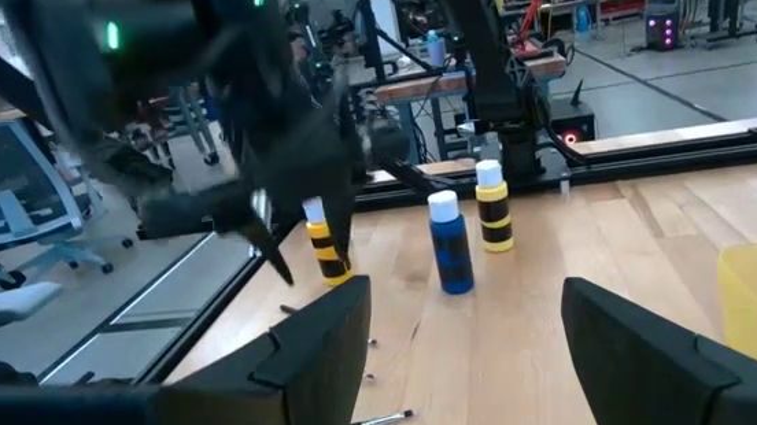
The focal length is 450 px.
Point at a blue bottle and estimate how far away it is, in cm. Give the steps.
Position in the image: (446, 218)
Opposite edges: (441, 192), (460, 293)
Apparent span = √((460 - 441)² + (293 - 192)²) = 103 px
Real span ≈ 10.3 cm
Depth = focal length × real span / apparent span = 450 × 10.3 / 103 = 45.0 cm
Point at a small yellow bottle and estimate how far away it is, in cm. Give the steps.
Position in the image: (491, 189)
Opposite edges: (488, 161), (498, 251)
Apparent span = √((498 - 488)² + (251 - 161)²) = 91 px
Real span ≈ 10.1 cm
Depth = focal length × real span / apparent span = 450 × 10.1 / 91 = 49.9 cm
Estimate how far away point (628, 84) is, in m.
4.450
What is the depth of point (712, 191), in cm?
53.3
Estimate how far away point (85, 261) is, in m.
2.808
